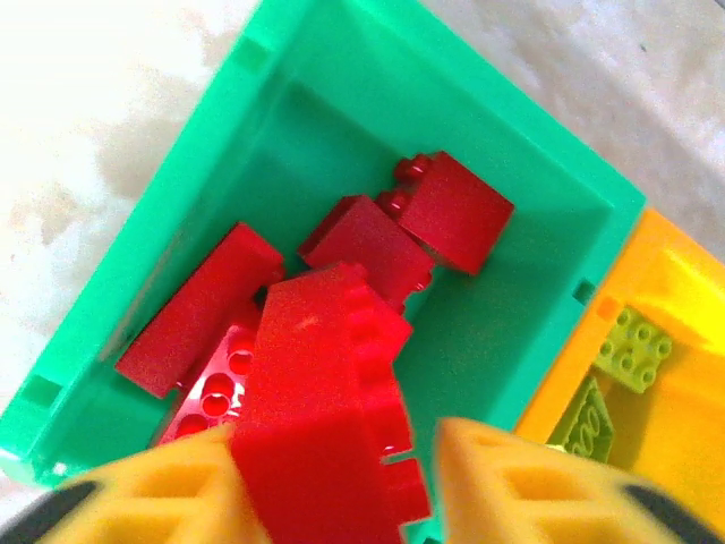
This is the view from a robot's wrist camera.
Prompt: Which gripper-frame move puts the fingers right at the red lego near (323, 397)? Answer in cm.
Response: left by 1cm, then up by 3cm, then back by 2cm

